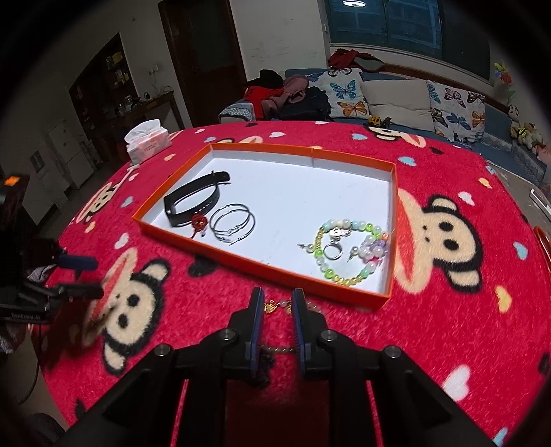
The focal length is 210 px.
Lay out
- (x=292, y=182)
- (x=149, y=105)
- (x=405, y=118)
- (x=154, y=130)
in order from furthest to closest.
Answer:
(x=149, y=105) → (x=405, y=118) → (x=154, y=130) → (x=292, y=182)

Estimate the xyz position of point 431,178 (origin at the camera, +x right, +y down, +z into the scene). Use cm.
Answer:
(23.6, -9.0, 24.8)

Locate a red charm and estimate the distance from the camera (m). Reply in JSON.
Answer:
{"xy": [199, 222], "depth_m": 0.239}

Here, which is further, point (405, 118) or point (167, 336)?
point (405, 118)

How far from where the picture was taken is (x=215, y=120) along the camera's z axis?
7.503ft

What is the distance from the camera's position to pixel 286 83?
1.315 m

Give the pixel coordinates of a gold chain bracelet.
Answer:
[276, 306]

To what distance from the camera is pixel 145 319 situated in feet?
0.559

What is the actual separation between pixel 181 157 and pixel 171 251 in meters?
0.281

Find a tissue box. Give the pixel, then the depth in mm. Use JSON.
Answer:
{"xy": [148, 143], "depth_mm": 438}

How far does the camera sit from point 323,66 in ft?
4.681

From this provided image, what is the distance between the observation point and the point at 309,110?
122.6cm

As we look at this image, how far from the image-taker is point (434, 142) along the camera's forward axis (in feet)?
1.067

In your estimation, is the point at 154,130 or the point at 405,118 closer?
the point at 154,130

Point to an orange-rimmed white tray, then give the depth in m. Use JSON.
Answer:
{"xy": [262, 272], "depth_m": 0.174}

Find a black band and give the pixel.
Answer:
[196,203]

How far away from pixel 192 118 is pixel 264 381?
9.284 feet

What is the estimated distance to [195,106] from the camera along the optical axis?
212.6 cm

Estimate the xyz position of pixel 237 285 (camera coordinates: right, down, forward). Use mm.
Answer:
(-36, 45, 192)

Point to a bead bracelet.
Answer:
(348, 251)

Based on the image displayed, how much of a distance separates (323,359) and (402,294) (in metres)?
0.128

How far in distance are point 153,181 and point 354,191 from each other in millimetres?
368

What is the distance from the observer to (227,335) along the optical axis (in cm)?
7.7
